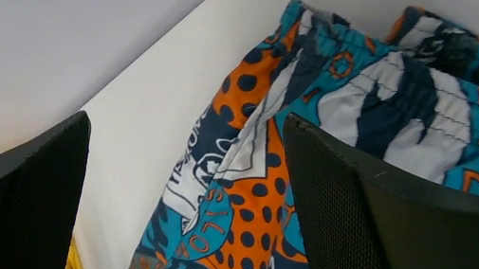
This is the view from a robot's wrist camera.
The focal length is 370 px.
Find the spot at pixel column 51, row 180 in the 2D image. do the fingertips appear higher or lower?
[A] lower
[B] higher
B
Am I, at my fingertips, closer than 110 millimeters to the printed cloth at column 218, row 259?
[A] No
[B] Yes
A
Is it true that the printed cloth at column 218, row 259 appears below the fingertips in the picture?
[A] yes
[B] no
A
